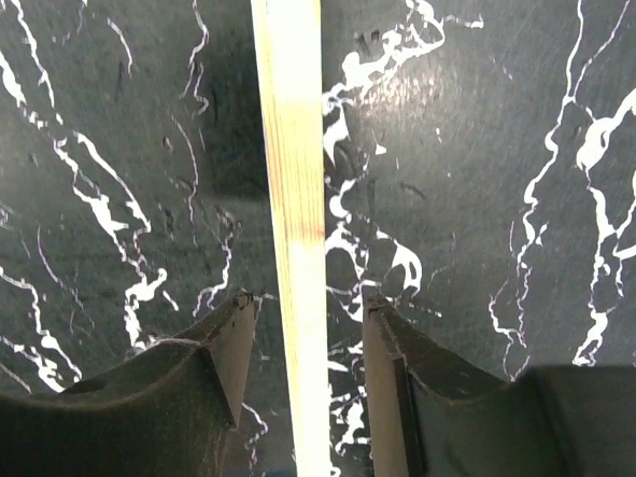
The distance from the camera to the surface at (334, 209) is 189 millimetres.
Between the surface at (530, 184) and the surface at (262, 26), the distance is 120 millimetres.
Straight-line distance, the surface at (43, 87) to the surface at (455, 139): 144 millimetres.
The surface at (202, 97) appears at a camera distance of 160 millimetres.
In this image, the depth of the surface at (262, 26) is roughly 148 millimetres.
